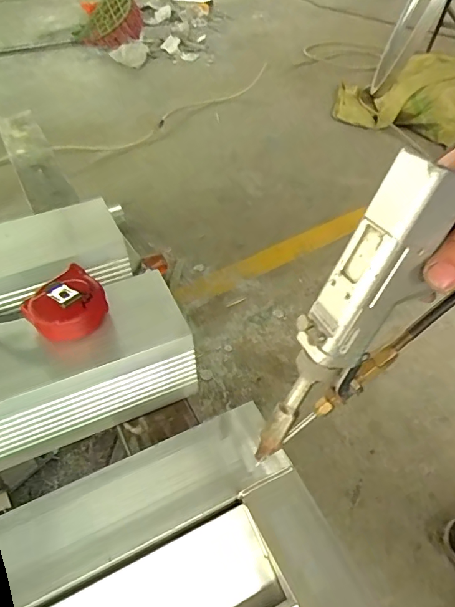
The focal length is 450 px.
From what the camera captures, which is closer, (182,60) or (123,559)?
(123,559)

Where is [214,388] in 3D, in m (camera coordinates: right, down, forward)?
(-0.030, 0.192, 1.006)

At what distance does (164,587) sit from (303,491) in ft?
0.41

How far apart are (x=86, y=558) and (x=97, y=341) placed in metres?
0.17

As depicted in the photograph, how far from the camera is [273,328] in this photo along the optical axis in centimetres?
114.5

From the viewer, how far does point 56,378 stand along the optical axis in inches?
15.03

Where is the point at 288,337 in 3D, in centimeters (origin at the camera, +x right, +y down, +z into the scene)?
(15.3, 8.5, 112.1)

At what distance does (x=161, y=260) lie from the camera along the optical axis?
4.103 ft

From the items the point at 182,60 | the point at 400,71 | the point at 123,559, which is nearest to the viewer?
the point at 123,559

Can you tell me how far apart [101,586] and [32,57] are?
2.79 meters

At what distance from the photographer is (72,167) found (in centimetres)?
170.7

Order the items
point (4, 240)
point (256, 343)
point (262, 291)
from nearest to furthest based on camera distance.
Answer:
1. point (4, 240)
2. point (256, 343)
3. point (262, 291)

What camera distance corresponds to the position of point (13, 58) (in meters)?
2.37

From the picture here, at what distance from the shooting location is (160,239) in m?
1.36

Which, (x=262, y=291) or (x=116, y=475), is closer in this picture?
(x=116, y=475)

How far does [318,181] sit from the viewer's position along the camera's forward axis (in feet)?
5.30

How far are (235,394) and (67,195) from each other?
0.55 m

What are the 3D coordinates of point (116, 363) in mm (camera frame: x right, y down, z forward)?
(-98, 53, 393)

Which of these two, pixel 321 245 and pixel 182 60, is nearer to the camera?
pixel 321 245

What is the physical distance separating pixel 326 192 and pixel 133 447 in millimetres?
1337

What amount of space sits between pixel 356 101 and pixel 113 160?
45.61 inches

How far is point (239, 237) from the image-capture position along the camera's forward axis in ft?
4.71

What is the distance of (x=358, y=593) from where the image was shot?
0.31 m
